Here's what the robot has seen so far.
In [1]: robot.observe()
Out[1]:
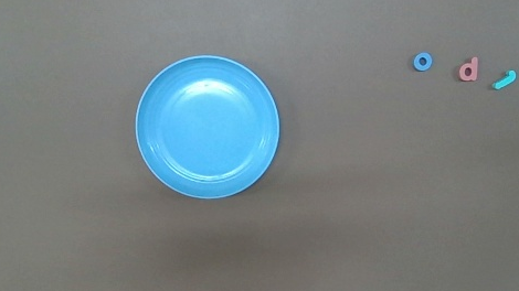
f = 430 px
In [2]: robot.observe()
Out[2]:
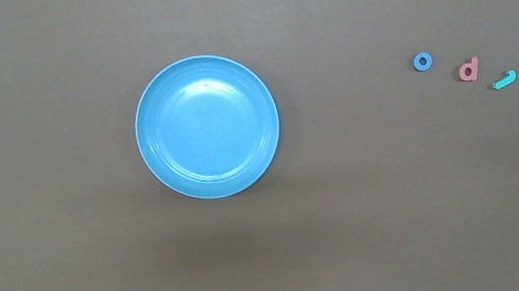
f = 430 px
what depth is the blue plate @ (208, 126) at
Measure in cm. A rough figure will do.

60

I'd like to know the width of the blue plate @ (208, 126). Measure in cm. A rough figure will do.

20

